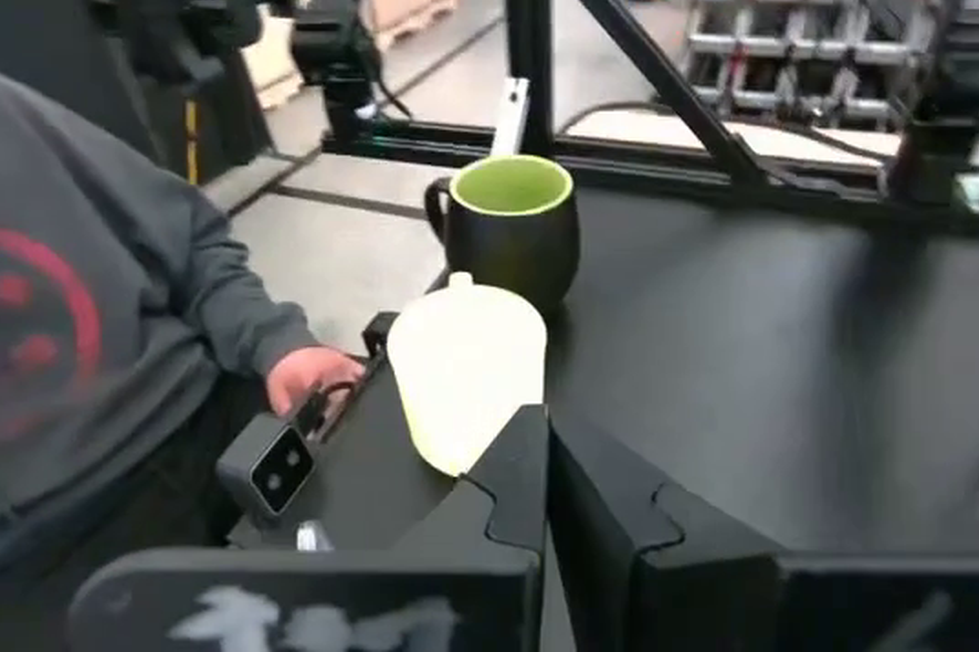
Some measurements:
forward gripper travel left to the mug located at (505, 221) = 27 cm
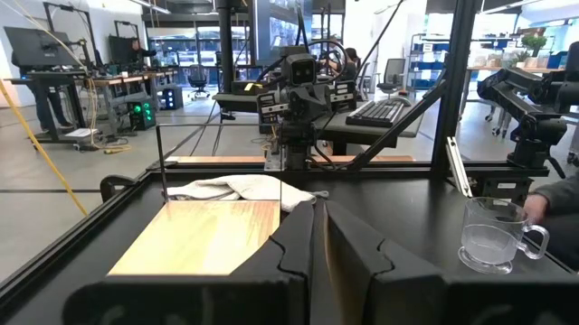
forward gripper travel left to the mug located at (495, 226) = 24 cm
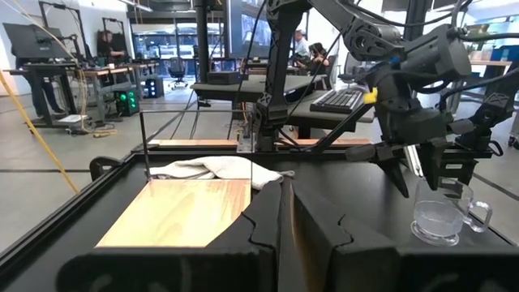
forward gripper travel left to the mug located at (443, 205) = 25 cm
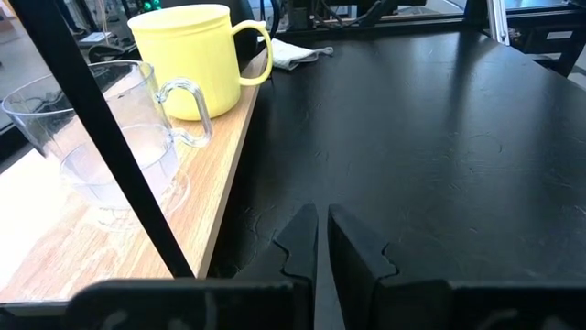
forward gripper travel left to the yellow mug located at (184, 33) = 16 cm
